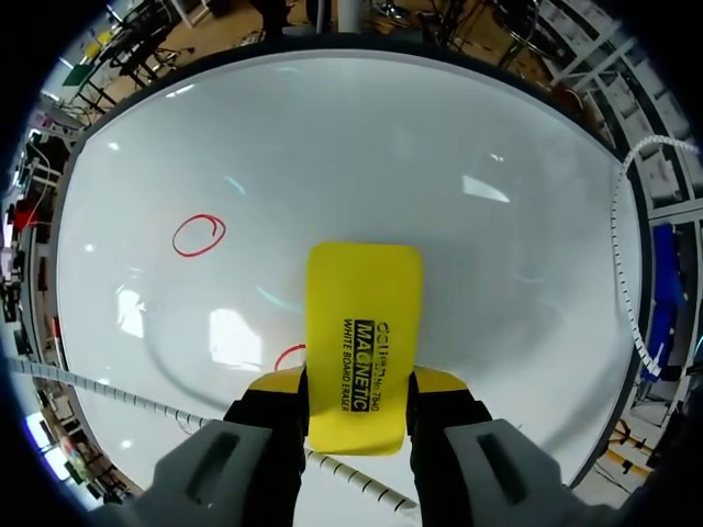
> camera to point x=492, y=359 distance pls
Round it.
Somewhere near 12 centimeters.
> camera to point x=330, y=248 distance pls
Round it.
Somewhere near 9 centimeters.
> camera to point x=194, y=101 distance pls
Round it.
Somewhere near 12 centimeters.
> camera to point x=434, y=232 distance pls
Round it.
Somewhere near 12 centimeters.
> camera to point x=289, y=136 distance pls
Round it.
Somewhere near 12 centimeters.
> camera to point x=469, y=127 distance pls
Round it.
Somewhere near 13 centimeters.
